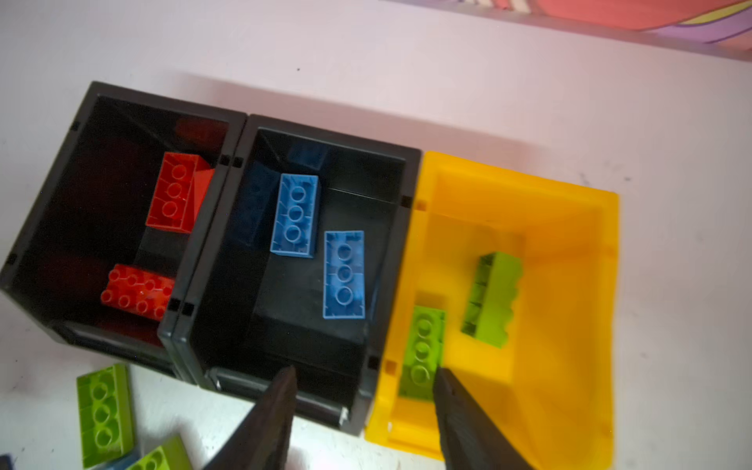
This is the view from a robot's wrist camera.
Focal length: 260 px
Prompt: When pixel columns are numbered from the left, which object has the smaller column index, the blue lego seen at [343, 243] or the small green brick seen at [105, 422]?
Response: The small green brick.

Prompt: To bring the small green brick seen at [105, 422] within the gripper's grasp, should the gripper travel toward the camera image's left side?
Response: Yes.

